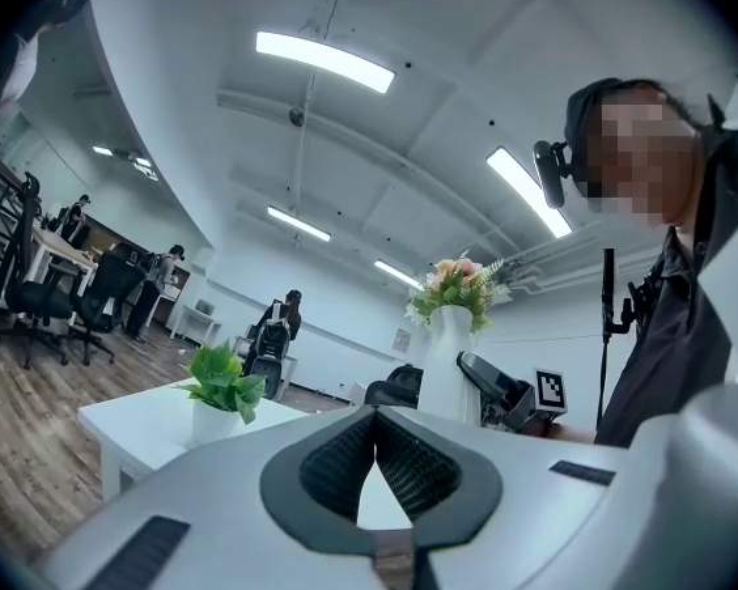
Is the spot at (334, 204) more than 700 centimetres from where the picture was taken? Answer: no
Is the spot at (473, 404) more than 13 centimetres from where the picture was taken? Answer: yes
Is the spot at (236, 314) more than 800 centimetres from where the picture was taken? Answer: no
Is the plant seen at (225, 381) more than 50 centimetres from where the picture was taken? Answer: no
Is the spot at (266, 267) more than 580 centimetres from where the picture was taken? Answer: no
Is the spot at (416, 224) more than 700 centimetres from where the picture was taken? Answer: no
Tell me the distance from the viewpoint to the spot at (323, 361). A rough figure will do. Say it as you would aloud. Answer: four hundred twelve centimetres
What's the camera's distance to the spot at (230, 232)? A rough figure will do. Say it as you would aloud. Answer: three hundred ninety centimetres
